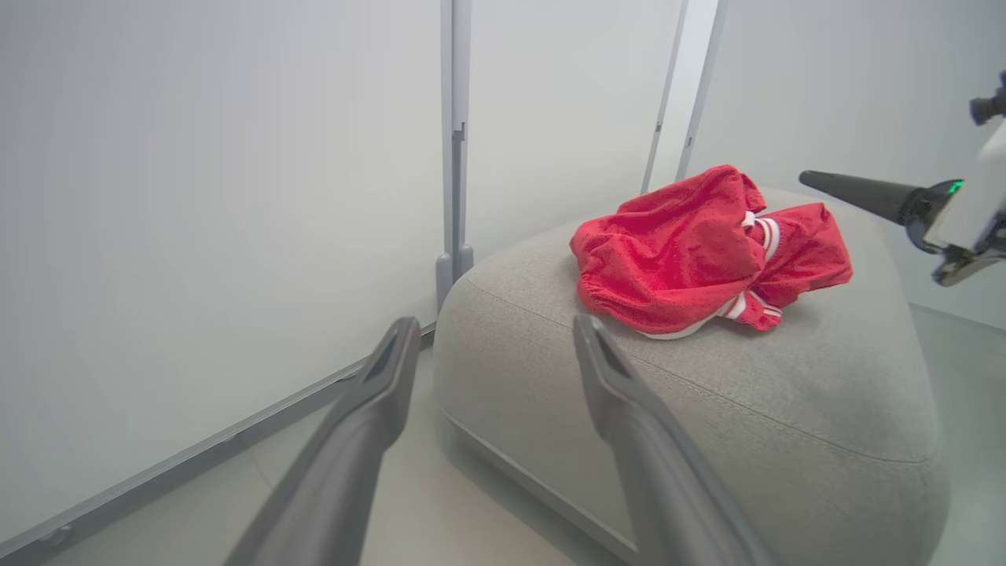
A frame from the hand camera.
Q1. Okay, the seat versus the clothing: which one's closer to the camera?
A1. the seat

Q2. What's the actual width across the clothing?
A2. roughly 15.2 centimetres

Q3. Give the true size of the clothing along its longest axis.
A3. roughly 27.6 centimetres

